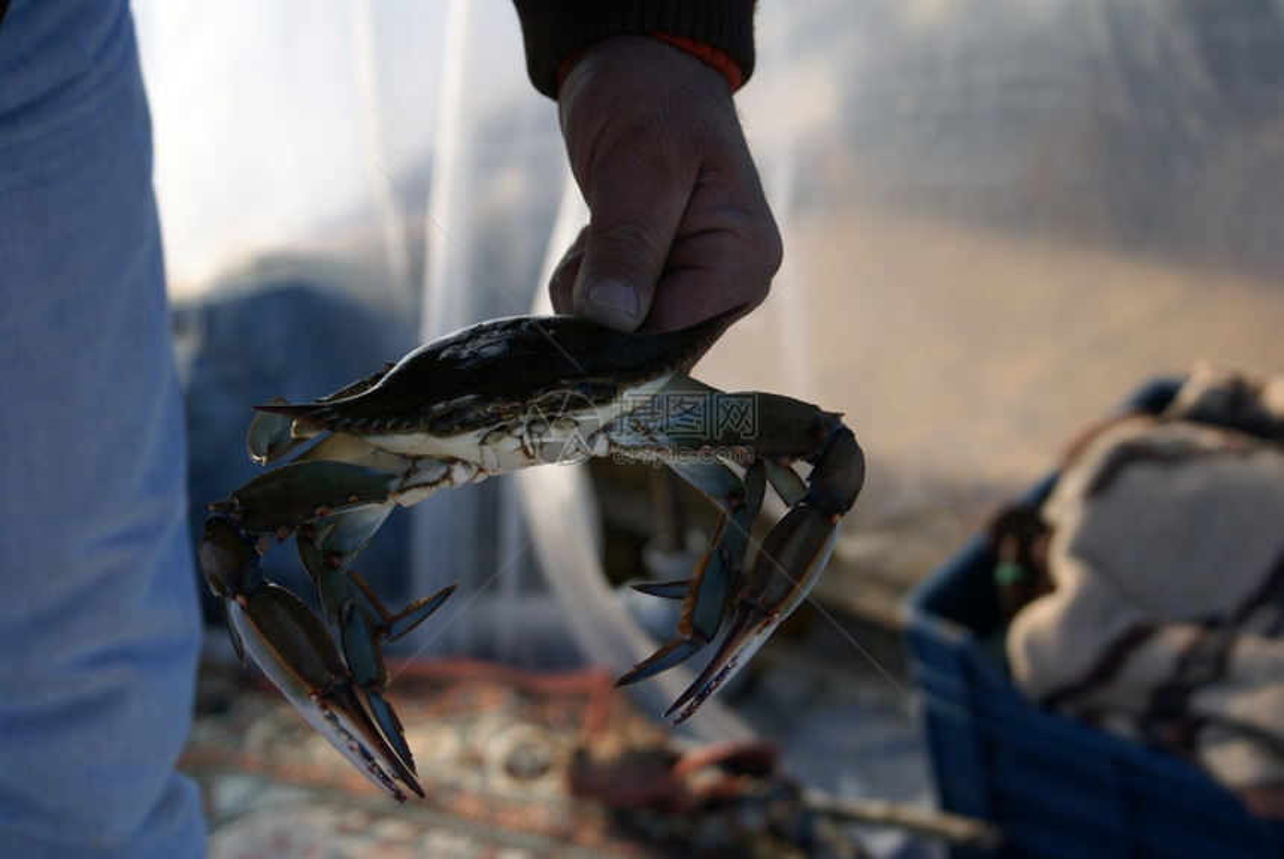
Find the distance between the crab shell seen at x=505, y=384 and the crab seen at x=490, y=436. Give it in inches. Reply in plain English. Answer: 1.0 inches or so.
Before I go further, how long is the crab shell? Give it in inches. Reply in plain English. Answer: Estimated 6.5 inches.
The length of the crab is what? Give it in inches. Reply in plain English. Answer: I'd guess 8.6 inches.
